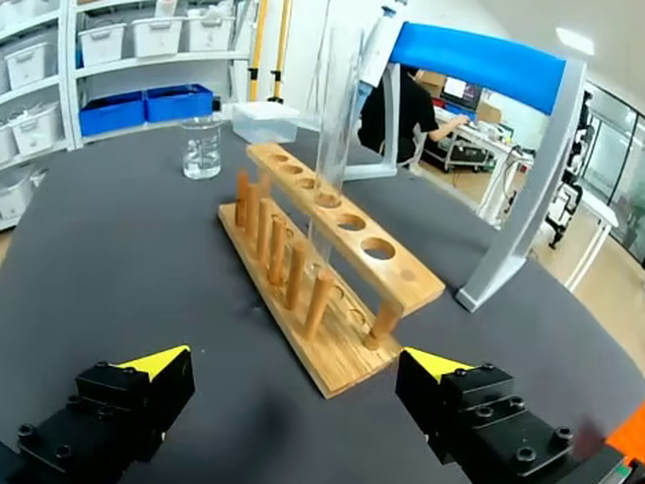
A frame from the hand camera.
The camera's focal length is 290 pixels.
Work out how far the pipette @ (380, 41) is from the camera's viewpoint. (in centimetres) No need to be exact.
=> Around 31 cm.
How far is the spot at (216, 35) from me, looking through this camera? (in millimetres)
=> Around 1322 mm.
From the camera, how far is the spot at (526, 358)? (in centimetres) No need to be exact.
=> Around 22 cm.
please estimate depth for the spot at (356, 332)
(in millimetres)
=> Around 211 mm.
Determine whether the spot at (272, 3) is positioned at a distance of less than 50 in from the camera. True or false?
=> False.
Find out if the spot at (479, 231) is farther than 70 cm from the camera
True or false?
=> False.
